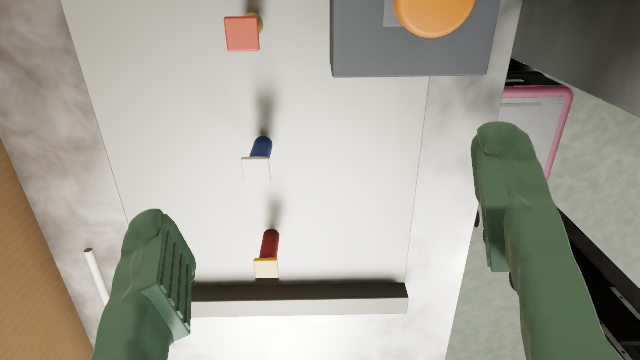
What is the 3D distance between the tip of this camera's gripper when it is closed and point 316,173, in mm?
298

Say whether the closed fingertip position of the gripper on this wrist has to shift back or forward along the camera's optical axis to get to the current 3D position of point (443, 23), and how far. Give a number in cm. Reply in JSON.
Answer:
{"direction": "forward", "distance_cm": 10.1}

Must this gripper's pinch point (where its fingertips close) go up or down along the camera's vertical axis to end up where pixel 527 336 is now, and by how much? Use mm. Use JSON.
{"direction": "down", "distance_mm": 20}

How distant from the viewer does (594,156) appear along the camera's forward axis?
1462mm

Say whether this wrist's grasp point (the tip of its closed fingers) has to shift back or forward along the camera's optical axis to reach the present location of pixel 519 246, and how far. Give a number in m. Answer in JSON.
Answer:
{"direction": "back", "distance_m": 0.053}

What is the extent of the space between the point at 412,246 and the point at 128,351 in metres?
0.44

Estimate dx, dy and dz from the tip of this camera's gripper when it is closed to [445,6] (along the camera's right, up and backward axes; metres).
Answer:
(0.074, 0.111, -0.096)

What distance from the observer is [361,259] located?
0.49 m

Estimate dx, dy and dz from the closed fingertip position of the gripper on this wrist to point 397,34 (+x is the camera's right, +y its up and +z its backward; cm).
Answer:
(5.6, 11.4, -15.0)

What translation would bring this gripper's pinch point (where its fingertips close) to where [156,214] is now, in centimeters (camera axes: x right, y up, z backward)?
(-5.5, -0.4, 0.6)

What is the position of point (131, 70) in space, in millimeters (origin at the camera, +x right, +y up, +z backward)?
(-182, 106, -376)

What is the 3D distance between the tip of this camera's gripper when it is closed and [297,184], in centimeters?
30.5

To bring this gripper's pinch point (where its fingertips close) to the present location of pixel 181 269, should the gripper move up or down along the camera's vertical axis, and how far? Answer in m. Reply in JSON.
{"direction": "down", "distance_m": 0.021}

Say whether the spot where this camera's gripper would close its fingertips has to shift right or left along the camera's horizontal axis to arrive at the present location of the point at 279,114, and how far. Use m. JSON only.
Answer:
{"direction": "left", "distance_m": 0.042}

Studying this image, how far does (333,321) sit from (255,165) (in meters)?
0.30

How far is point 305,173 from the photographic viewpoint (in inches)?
17.03

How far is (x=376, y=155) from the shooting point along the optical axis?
42.3 cm

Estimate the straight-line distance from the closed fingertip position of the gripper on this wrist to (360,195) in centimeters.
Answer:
31.5

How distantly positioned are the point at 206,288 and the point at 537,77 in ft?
3.76

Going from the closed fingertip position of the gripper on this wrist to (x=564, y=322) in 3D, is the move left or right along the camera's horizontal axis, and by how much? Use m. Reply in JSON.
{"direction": "right", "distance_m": 0.040}
